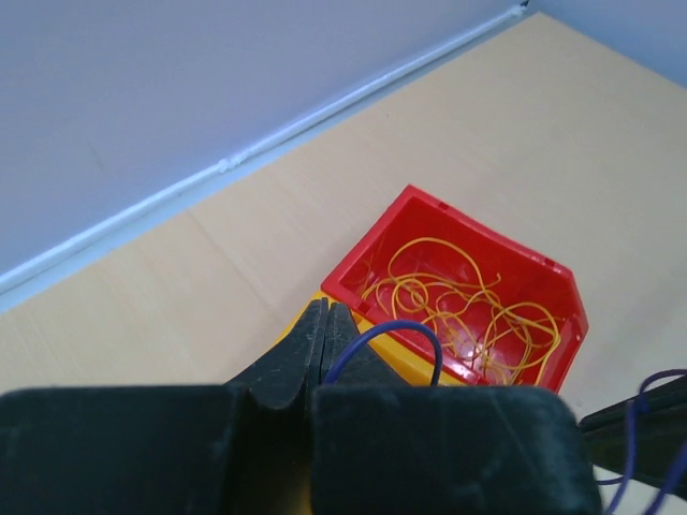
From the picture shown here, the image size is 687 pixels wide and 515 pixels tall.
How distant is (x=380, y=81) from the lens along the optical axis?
1.741ft

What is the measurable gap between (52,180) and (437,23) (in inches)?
18.93

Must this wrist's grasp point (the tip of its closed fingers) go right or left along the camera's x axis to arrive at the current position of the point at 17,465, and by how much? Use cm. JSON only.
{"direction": "left", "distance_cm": 1.8}

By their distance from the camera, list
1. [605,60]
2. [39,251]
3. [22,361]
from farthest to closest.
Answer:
[605,60] → [39,251] → [22,361]

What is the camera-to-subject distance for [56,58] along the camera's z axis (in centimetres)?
28.8

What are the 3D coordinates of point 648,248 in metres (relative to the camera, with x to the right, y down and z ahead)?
(0.300, -0.015, 0.413)

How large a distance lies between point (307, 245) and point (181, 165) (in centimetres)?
15.6

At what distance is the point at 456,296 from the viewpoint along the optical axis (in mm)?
360

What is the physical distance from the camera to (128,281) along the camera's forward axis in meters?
0.375

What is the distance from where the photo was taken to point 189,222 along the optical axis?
41.0 cm

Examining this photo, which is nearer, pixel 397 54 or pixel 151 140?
pixel 151 140

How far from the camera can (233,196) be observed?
429 millimetres

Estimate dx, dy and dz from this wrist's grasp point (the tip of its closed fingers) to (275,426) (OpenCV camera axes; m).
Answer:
(-0.002, 0.001, -0.105)

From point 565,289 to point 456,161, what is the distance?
0.681 feet

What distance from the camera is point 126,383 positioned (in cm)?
32.9

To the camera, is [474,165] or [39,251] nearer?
[39,251]

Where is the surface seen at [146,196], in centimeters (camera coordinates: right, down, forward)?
(-20.2, -6.7, 42.3)

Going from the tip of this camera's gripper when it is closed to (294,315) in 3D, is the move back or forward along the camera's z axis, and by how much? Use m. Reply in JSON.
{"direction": "forward", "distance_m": 0.214}

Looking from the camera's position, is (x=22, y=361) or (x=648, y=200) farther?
(x=648, y=200)

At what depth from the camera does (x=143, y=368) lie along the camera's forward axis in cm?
33.6

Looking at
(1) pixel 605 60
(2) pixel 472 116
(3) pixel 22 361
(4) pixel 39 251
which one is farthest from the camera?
(1) pixel 605 60

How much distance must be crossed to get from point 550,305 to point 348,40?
13.68 inches

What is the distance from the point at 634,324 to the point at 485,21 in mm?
479

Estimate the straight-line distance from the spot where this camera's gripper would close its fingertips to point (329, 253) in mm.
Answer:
249

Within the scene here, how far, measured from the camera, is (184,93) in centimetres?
37.3

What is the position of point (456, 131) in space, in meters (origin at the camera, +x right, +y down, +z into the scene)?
(0.129, -0.155, 0.490)

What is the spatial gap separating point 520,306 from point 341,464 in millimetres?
341
